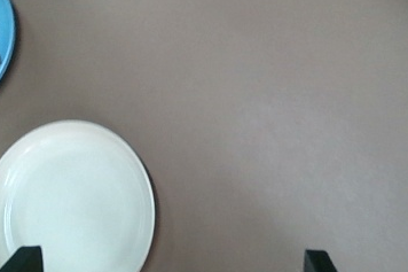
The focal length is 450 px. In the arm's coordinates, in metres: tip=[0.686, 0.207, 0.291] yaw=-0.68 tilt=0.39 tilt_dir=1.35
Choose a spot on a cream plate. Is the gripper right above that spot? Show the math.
Cream plate: at (66, 217)
Where the gripper would land: (248, 223)
Gap right in the image ~ -0.195 m
Gap up in the image ~ 0.008 m
Image right, in the arm's axes = (cos(yaw), sin(yaw)) = (cos(-0.68), sin(-0.68)) = (0.778, -0.629)
Image up, in the arm's axes = (-sin(yaw), cos(yaw)) = (0.629, 0.778)
Move = gap right * image right + gap up * image up = -0.195 * (0.778, -0.629) + 0.008 * (0.629, 0.778) = (-0.147, 0.129) m
Goal = tip + move = (0.686, 0.207) + (-0.147, 0.129) = (0.539, 0.336) m
Distance to move = sqrt((-0.147)**2 + 0.129**2) = 0.196 m
Lined up (within 0.02 m)? 0.196 >= 0.02, so no
